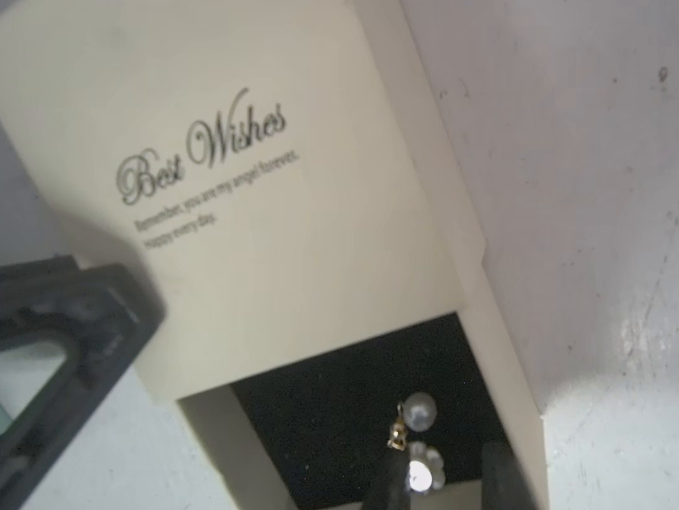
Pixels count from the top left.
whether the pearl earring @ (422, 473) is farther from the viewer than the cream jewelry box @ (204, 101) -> yes
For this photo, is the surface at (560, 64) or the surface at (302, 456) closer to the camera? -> The surface at (560, 64) is closest.
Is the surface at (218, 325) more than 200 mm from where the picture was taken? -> no
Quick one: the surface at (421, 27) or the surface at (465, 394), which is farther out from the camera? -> The surface at (465, 394) is further.
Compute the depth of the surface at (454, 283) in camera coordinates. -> It's roughly 77 mm from the lens.
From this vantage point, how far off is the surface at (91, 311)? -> 96 mm from the camera.
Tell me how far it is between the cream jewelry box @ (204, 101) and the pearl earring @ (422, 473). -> Around 104 mm, point to point.
